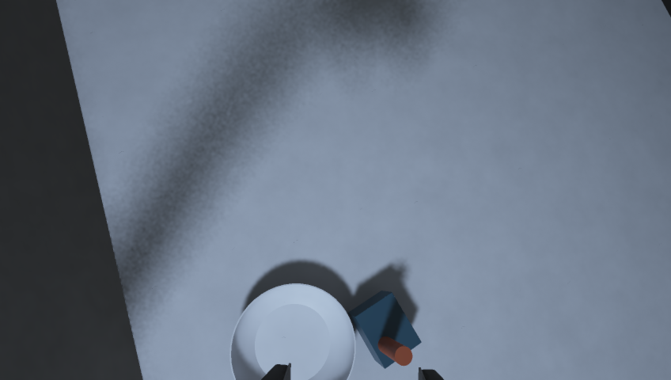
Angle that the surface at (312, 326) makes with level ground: 0 degrees
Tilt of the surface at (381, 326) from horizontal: 0 degrees
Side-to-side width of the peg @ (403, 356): 2.0 centimetres
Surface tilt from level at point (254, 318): 36 degrees
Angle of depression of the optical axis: 74 degrees
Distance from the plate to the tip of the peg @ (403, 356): 6.8 centimetres
